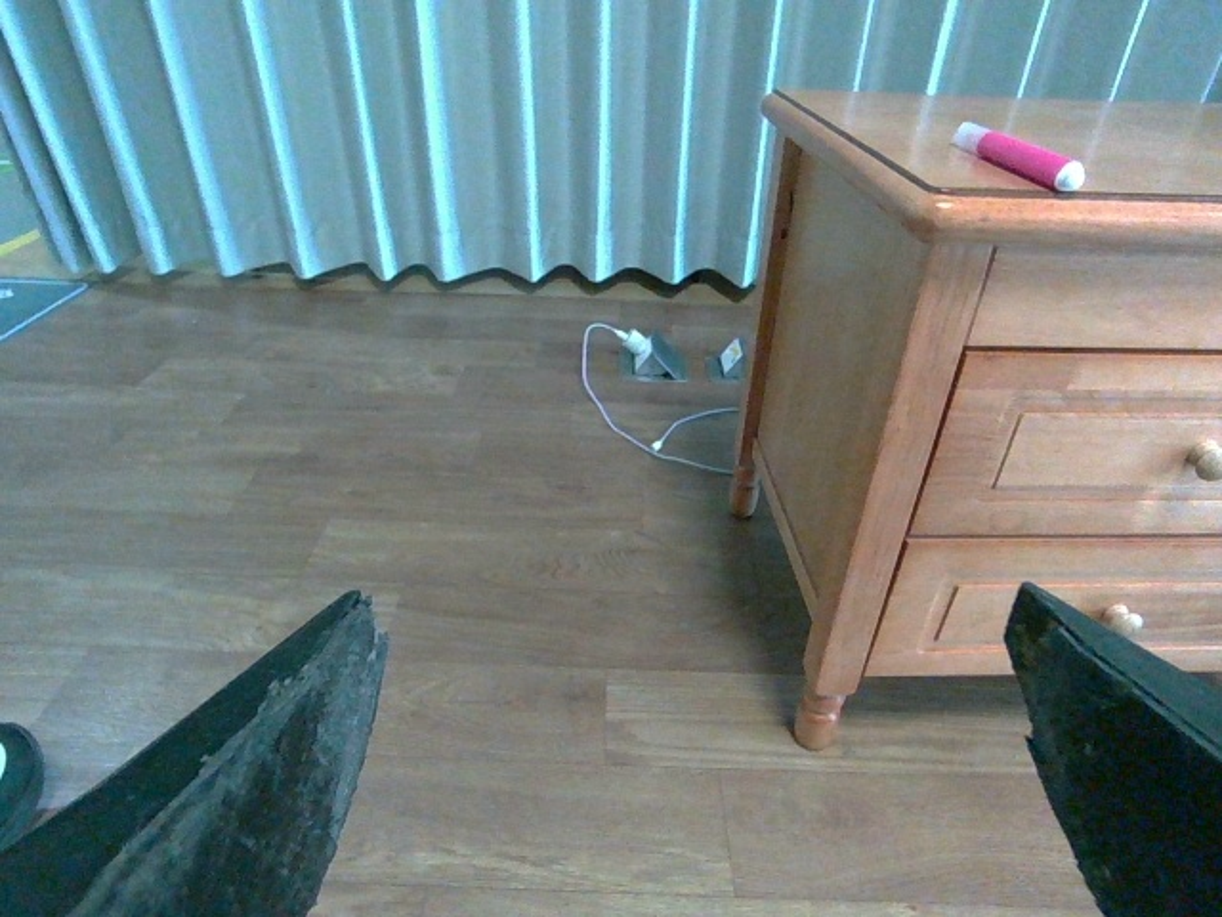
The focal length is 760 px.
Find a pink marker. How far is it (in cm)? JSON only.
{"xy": [1028, 161], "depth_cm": 42.9}
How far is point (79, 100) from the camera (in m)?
1.433
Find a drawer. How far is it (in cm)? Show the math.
Position in the image: (1058, 444)
Edge pixels: (938, 444), (1198, 444)
Apparent size = 1198 − 938 = 260 px
Actual size ≈ 17.9 cm
Depth = focal length × actual size / apparent size = 760 × 17.9 / 260 = 52.3 cm
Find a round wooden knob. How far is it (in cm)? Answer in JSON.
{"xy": [1207, 453], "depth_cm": 50.2}
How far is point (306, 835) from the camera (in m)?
0.081
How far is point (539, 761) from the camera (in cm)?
69.5
